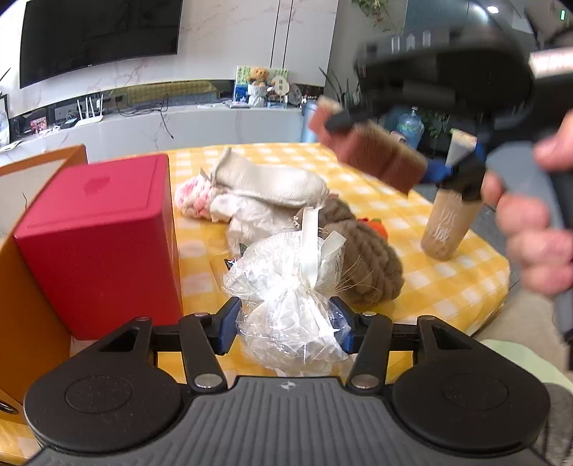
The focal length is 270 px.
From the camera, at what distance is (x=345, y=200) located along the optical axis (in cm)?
42.4

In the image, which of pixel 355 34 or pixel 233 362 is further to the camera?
pixel 355 34

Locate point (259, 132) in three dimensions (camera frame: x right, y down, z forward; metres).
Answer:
(-0.182, -0.698, 1.649)

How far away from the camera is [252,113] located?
155.5 cm

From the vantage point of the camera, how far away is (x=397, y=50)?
0.086 metres

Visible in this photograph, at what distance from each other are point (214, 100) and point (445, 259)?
177.4 centimetres

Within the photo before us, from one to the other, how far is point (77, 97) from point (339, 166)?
1.768 m

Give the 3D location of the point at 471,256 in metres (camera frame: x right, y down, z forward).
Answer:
(0.288, 0.027, 0.349)

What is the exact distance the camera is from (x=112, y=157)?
1.315 metres

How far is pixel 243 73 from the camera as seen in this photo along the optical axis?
156.0 cm

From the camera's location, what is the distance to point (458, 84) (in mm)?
86

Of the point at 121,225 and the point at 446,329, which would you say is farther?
the point at 121,225

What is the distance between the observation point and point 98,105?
48.39 inches

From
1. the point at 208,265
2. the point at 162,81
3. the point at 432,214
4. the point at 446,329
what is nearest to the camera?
the point at 446,329

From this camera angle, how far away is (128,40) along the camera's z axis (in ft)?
3.425

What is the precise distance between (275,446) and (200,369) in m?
0.031

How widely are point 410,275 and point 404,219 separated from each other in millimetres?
133

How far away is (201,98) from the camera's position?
5.176 feet

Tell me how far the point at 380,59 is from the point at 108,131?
1.657 meters

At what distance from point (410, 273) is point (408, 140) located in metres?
2.343

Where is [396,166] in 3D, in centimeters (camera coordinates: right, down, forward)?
(7.3, -4.9, 16.6)

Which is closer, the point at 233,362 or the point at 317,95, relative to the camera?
the point at 233,362

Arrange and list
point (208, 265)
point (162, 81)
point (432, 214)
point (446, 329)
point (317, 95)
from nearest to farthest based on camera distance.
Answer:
point (446, 329) → point (208, 265) → point (432, 214) → point (162, 81) → point (317, 95)
